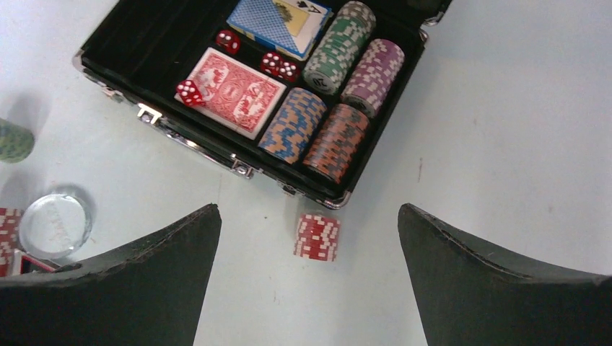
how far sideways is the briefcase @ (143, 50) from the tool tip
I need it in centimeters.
From here, 16.7 centimeters to the left.
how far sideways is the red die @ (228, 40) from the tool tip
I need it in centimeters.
From here, 8.1 centimeters to the left.
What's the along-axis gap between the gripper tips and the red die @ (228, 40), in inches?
8.9 inches from the fingertips.
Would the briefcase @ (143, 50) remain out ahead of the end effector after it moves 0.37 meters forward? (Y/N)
N
